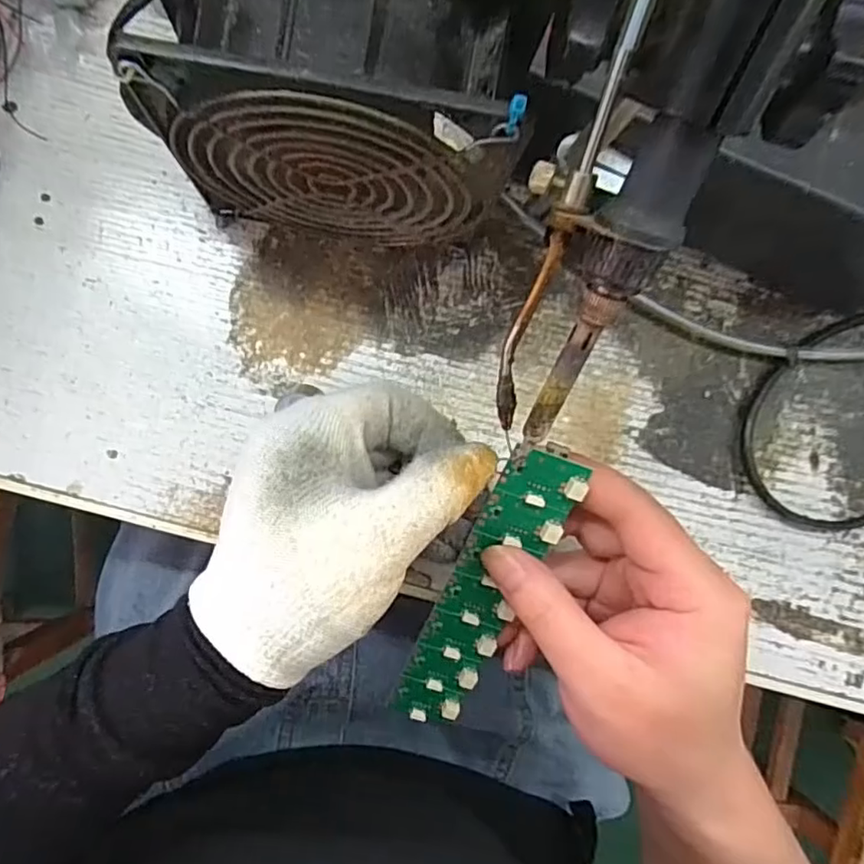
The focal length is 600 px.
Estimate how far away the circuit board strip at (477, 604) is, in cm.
24.6
